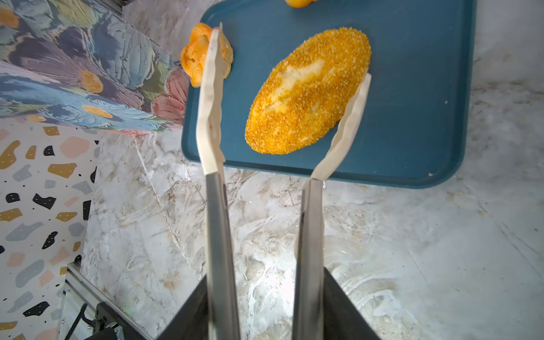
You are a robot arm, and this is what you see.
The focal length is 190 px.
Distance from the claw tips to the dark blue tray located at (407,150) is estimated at 19 cm.
